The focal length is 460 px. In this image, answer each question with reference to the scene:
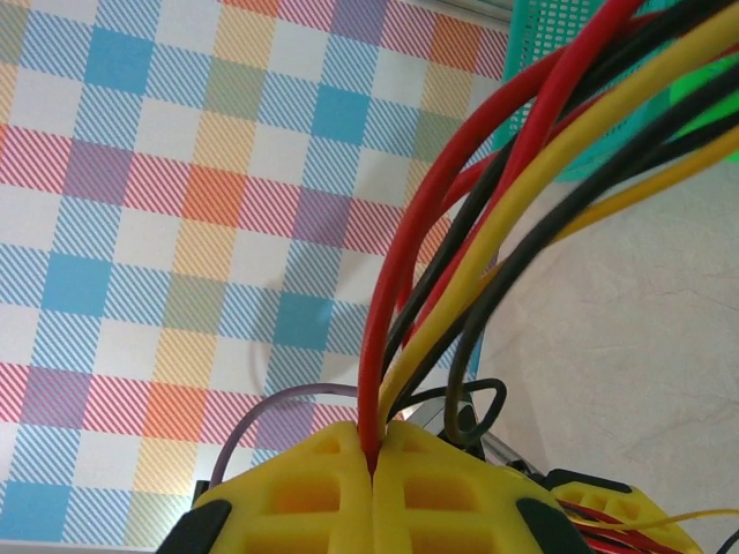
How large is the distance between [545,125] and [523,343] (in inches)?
24.19

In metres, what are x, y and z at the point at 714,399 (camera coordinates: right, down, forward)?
(0.276, 0.096, 0.354)

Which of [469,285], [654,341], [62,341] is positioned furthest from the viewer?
[62,341]

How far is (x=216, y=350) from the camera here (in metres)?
0.719

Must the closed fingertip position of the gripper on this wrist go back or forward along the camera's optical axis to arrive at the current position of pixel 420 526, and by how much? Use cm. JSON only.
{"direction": "back", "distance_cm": 3.5}

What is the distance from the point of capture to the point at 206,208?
714mm

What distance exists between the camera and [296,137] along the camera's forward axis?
74.0cm

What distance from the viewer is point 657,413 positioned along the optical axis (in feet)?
1.314

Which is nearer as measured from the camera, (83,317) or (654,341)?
(654,341)

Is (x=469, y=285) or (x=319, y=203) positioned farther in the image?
(x=319, y=203)

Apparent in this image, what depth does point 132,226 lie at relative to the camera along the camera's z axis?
0.693 m

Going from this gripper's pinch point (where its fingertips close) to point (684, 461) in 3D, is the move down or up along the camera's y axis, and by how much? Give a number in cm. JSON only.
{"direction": "down", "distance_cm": 11.5}

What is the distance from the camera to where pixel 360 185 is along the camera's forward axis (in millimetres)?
763

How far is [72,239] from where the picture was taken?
67.8 centimetres

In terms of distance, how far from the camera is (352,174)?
2.493 feet

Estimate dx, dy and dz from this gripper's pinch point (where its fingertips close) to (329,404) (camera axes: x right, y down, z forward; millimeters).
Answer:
(-59, 175, 664)

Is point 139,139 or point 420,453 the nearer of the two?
point 420,453

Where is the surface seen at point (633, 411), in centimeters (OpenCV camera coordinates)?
(25.5, 12.6, 42.6)

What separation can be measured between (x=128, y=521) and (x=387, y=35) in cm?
89.3

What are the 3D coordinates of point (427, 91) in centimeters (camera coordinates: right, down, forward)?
(11.1, -32.5, 78.5)

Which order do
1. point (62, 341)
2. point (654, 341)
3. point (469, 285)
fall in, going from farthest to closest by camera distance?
point (62, 341) → point (654, 341) → point (469, 285)

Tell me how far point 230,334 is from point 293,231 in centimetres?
19.4

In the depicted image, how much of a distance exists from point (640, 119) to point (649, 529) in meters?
0.300

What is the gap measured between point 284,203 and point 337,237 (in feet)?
0.335

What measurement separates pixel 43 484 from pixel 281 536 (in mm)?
823

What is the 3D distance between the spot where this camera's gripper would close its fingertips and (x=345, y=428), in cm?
1.0

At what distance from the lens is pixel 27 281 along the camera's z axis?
669 mm
